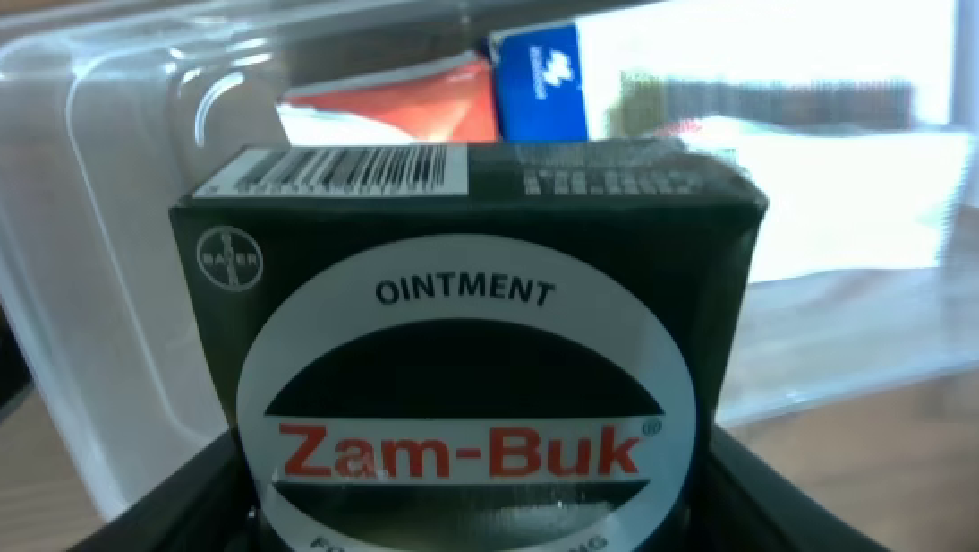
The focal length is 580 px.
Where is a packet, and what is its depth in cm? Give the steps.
Location: (466, 300)
Opposite edges: (204, 345), (729, 345)
Apparent size = 729 - 204 = 525 px
True size ≈ 6.0 cm
Distance = focal length × true size / apparent size = 580 × 6.0 / 525 = 6.6 cm
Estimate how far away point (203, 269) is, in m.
0.062
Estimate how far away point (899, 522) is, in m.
0.319
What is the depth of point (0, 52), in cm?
20.3
